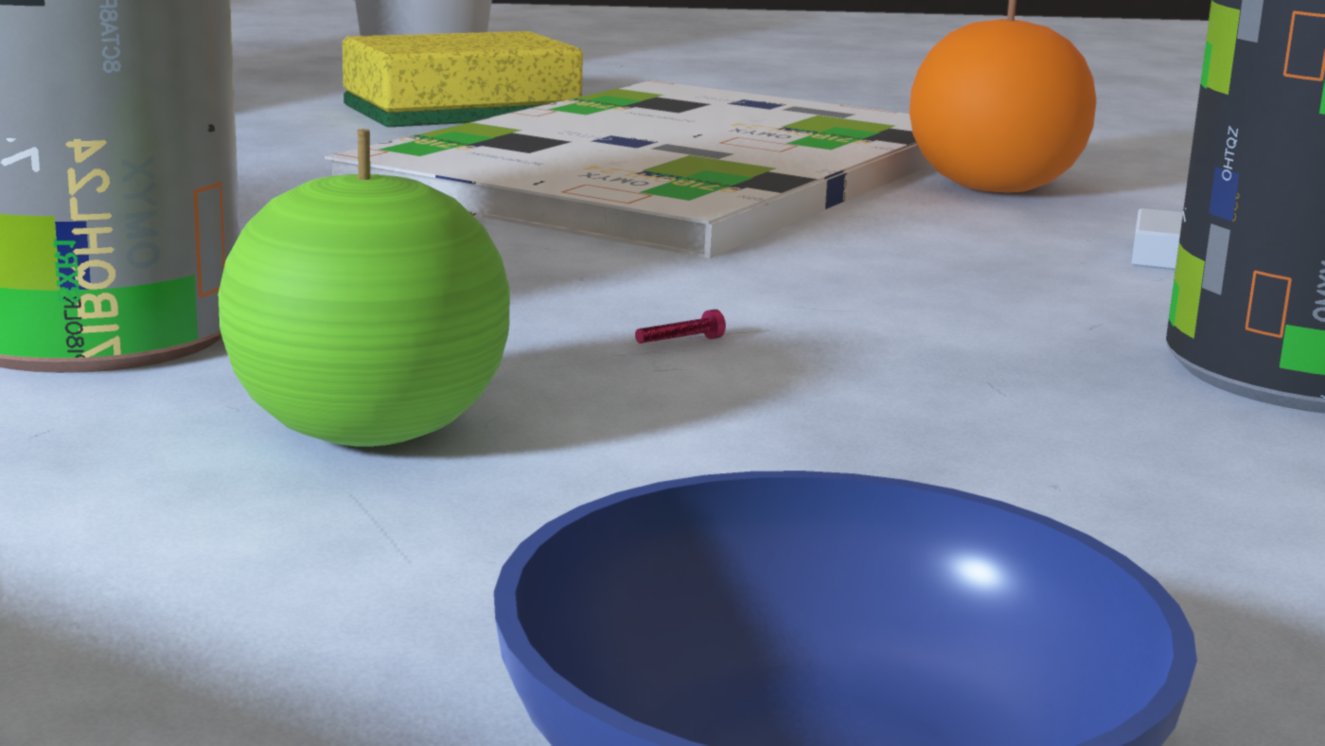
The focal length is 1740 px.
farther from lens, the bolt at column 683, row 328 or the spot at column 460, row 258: The bolt at column 683, row 328.
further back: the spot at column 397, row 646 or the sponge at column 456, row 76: The sponge at column 456, row 76.
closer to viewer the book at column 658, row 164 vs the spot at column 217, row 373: The spot at column 217, row 373.
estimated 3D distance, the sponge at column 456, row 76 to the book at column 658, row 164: 14.9 cm.
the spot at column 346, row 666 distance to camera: 27.7 cm.
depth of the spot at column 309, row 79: 81.8 cm.
